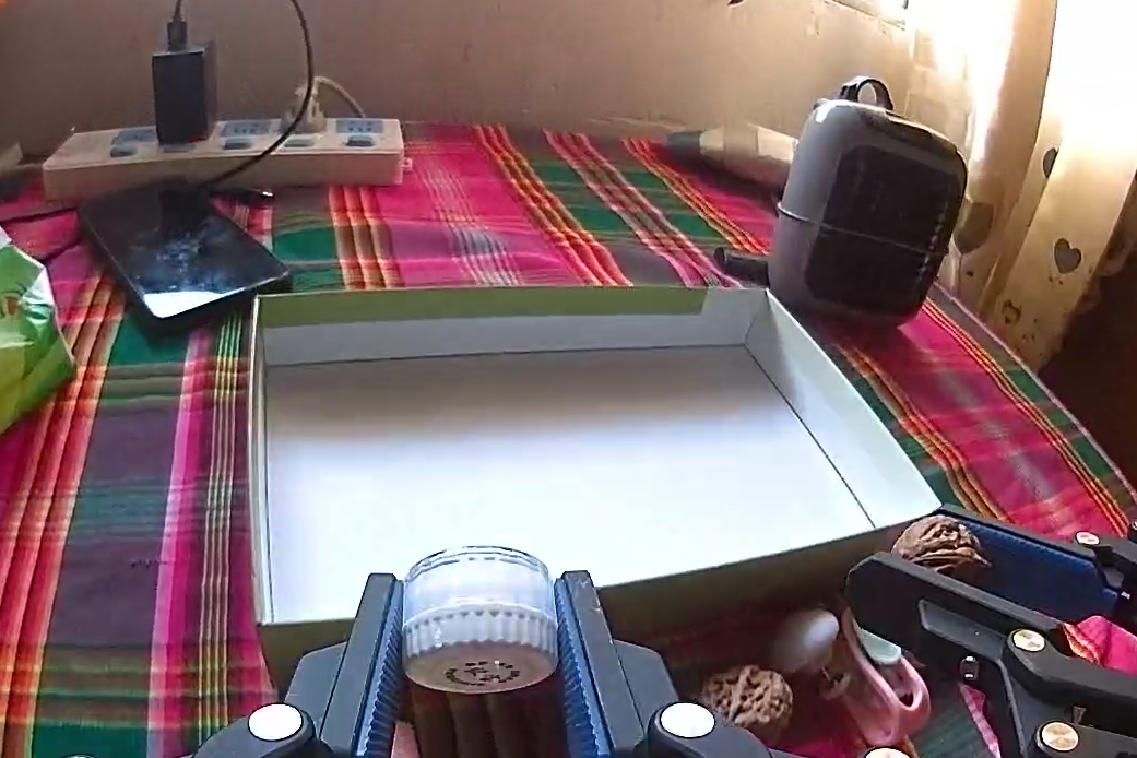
The white ribbed cap at (480, 613) is placed, relative to the shallow white box at (674, 445), to the left in this shot.
Pushing the shallow white box at (674, 445) to the white ribbed cap at (480, 613) moves it, in depth from the camera, closer
Vertical direction in the photo, the shallow white box at (674, 445) to the white ribbed cap at (480, 613): down.
